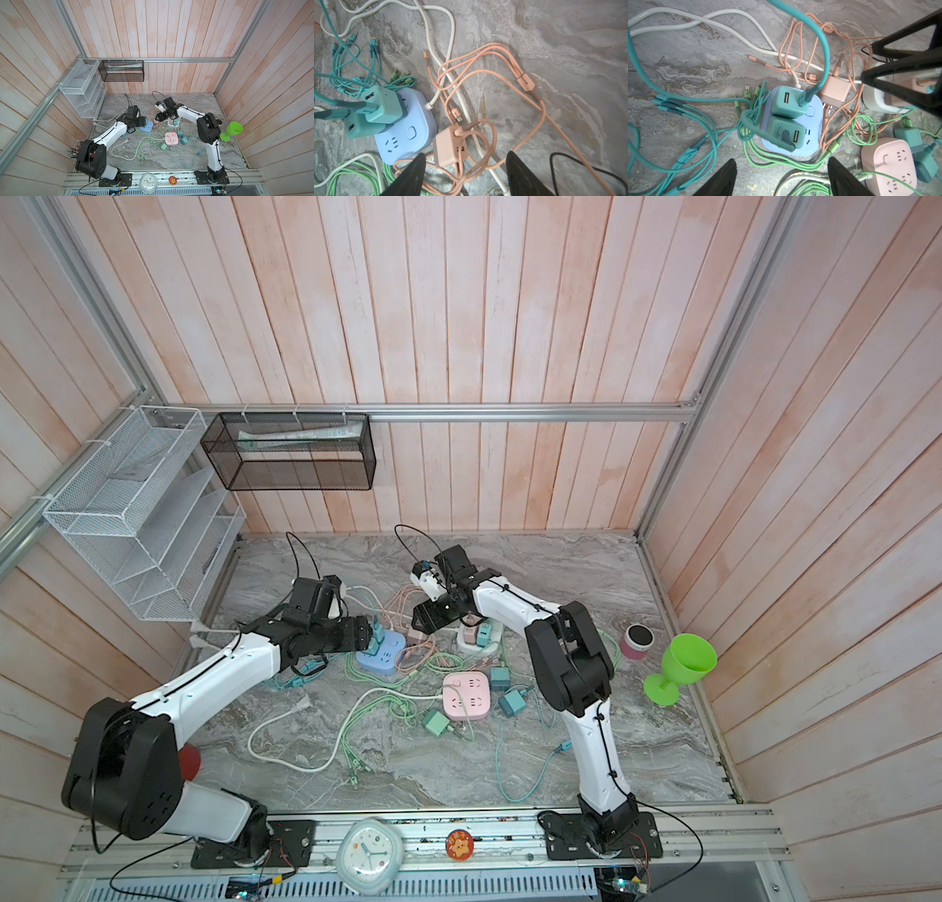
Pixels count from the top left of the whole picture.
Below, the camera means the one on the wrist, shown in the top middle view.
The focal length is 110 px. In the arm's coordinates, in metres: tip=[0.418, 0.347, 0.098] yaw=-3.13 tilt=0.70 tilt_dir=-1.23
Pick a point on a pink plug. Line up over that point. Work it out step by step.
Pink plug: pixel (448, 147)
Spot straight below the gripper: (475, 140)
Gap right in the image ≈ -0.026 m
Gap up in the image ≈ 0.000 m
Image right, in the arm's axes = (cos(yaw), sin(yaw)) = (cos(-3.13), sin(-3.13)) = (-1.000, -0.012)
Image up, in the arm's axes = (-sin(yaw), cos(yaw)) = (0.012, -1.000)
Move = gap right × image right + gap up × image up = -0.026 × (-1.000, -0.012) + 0.000 × (0.012, -1.000) = (0.026, 0.000) m
New position = tip + move = (0.418, 0.347) + (0.026, 0.000) = (0.444, 0.347) m
Length of the move = √(0.026² + 0.000²) = 0.026 m
Lined up before moving (within 0.02 m)? 0.026 ≥ 0.02, so no
